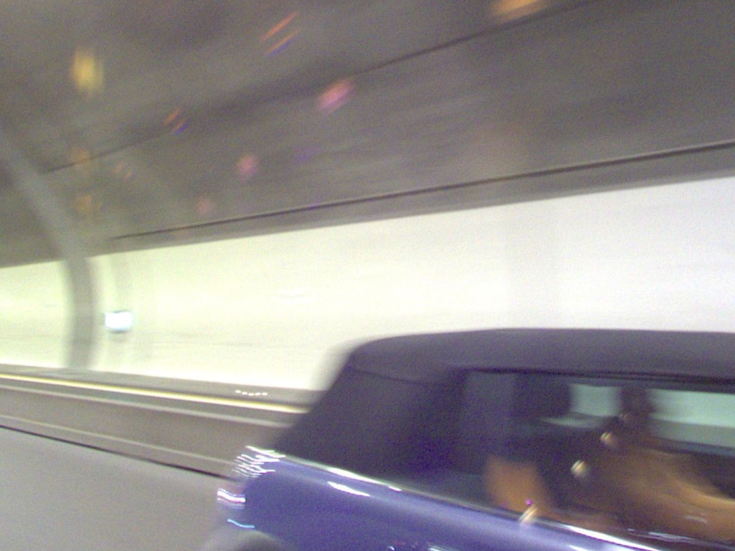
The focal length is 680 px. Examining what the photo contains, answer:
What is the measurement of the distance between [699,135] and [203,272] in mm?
9981

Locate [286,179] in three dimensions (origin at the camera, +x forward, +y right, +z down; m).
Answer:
(12.43, -1.49, -1.71)

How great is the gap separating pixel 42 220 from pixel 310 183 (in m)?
9.74

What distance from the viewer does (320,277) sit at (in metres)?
12.7

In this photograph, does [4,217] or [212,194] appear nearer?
[212,194]

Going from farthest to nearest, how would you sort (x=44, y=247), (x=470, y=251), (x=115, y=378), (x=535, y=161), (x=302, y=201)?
(x=44, y=247), (x=115, y=378), (x=302, y=201), (x=470, y=251), (x=535, y=161)

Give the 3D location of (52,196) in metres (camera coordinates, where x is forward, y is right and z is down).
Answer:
(17.04, -8.05, -1.97)

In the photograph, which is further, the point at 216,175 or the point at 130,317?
the point at 130,317

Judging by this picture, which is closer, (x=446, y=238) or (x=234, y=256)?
(x=446, y=238)

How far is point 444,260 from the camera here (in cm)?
1103

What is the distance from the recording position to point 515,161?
9908mm

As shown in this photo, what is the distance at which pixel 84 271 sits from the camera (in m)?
17.8

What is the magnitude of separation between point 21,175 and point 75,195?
1909 mm

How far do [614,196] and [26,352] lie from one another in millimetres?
17498

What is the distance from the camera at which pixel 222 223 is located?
14.0m

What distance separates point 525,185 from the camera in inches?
392

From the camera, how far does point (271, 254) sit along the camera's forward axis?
13397mm

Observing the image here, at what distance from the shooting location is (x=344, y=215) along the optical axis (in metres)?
12.0

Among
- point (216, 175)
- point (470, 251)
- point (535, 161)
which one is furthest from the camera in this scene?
point (216, 175)

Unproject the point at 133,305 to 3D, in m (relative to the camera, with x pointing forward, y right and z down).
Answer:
(16.57, -5.80, 0.71)

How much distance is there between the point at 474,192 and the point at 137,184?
802 cm

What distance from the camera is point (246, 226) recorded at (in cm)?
1362

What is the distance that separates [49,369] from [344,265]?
11034 millimetres
